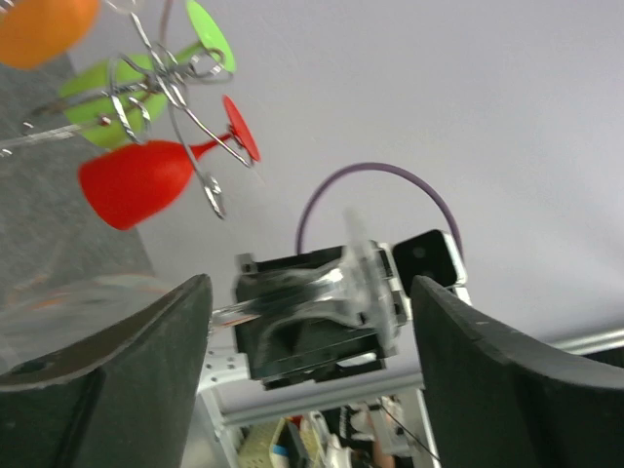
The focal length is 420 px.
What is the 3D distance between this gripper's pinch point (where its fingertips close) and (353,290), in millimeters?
97

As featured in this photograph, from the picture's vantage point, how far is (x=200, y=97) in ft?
2.54

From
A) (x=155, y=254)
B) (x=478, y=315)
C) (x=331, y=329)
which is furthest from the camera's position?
(x=155, y=254)

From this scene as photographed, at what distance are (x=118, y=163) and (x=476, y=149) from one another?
21.94 inches

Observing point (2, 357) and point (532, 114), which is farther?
point (532, 114)

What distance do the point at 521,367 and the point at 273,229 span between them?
0.74 metres

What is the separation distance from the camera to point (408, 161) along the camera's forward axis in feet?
2.41

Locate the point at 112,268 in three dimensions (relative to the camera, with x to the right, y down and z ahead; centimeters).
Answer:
(-33.0, 5.7, 70.0)

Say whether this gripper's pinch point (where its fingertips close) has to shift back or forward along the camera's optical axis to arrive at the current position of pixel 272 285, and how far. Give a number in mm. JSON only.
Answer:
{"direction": "forward", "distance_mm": 40}

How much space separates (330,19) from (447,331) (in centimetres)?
71.9

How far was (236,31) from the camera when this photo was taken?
74.1cm

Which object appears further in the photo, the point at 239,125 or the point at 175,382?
the point at 239,125

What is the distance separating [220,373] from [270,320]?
389mm

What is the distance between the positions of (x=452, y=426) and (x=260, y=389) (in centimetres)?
83.5

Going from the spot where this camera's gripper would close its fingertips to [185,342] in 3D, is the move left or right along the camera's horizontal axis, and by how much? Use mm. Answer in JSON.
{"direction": "left", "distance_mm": 36}

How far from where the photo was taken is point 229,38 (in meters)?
0.74

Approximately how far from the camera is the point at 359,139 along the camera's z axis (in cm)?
74.4

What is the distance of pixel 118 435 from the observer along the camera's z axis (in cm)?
7.8

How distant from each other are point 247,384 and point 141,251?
34.9 centimetres

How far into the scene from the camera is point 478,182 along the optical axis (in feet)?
2.37

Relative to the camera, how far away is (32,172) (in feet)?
1.95

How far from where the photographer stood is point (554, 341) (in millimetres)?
753

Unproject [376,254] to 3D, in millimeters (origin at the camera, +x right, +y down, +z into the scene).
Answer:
(42, 13, 270)

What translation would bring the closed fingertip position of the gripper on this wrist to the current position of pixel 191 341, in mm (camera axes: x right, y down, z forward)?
(-36, 12, -26)

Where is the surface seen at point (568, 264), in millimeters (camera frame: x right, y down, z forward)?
(450, 54, 725)

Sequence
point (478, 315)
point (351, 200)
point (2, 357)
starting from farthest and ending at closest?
point (351, 200)
point (2, 357)
point (478, 315)

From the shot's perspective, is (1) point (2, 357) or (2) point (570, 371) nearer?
(2) point (570, 371)
